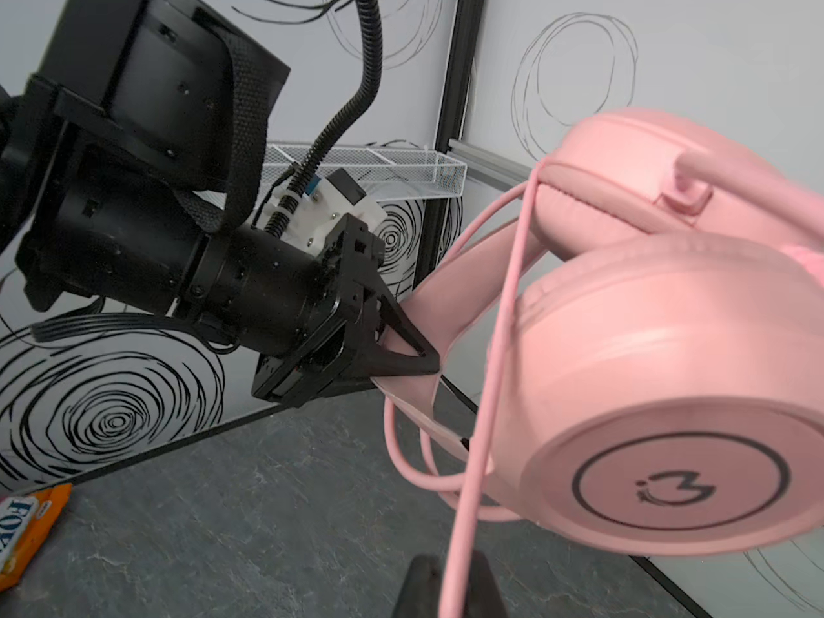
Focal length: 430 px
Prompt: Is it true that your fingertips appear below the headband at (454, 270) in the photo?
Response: yes

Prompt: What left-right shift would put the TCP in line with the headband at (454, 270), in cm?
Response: right by 1.0

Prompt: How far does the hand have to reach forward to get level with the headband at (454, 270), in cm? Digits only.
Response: 20.4

